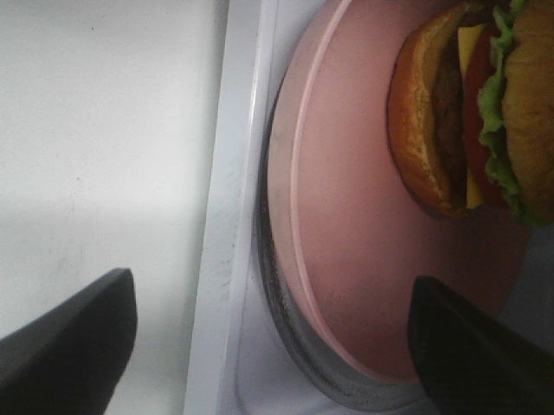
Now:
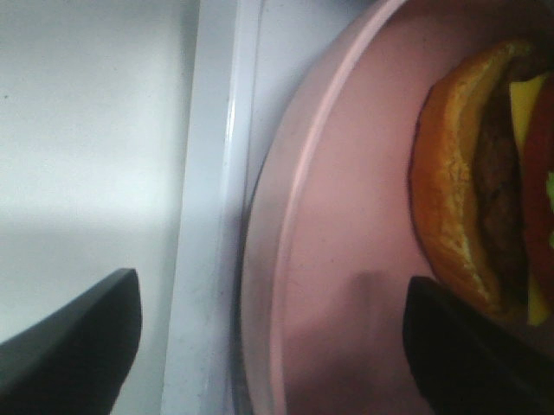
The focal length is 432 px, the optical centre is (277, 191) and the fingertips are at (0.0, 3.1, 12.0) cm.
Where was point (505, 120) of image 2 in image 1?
[455, 57]
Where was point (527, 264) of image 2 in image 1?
[466, 162]
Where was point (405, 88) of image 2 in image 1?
[388, 36]
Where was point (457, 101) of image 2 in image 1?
[423, 43]
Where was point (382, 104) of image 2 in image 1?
[369, 46]
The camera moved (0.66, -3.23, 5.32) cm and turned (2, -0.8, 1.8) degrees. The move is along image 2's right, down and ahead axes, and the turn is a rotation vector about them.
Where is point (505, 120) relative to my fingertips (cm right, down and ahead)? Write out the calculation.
In image 1: (455, 57)
Lens distortion: small
With the camera's turn undone = (455, 57) rotated by (-2, 0.8, -1.8) degrees = (456, 67)
Disparity in y = 67 - 120 = -53 px
Pixels from centre = 67 - 191 = -124 px
Depth = (focal length * move down - pixels from centre * move ahead) / disparity = (432 * (-3.23) - (-124) * 5.32) / (-53) = (-1395.36 - (-659.68)) / (-53) = -735.68 / (-53) = 13.9 cm
Right of the camera = (x - centre x) * depth / focal length = (505 - 277) * 13.9 / 432 = 7.3 cm
Down from the camera = (y - centre y) * depth / focal length = (120 - 191) * 13.9 / 432 = -2.3 cm
From the fingertips = (right, down, depth) - fingertips = (7.3, -2.3, 13.9) - (0.0, 3.1, 12.0) = (7.3, -5.4, 1.9) cm
Between the fingers? no
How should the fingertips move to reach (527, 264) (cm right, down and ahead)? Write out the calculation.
In image 1: (466, 162)
Lens distortion: small
With the camera's turn undone = (466, 162) rotated by (-2, 0.8, -1.8) degrees = (472, 171)
Disparity in y = 171 - 264 = -93 px
Pixels from centre = 171 - 191 = -20 px
Depth = (focal length * move down - pixels from centre * move ahead) / disparity = (432 * (-3.23) - (-20) * 5.32) / (-93) = (-1395.36 - (-106.4)) / (-93) = -1288.96 / (-93) = 13.9 cm
Right of the camera = (x - centre x) * depth / focal length = (527 - 277) * 13.9 / 432 = 8.0 cm
Down from the camera = (y - centre y) * depth / focal length = (264 - 191) * 13.9 / 432 = 2.3 cm
From the fingertips = (right, down, depth) - fingertips = (8.0, 2.3, 13.9) - (0.0, 3.1, 12.0) = (8.0, -0.8, 1.9) cm
Between the fingers? no
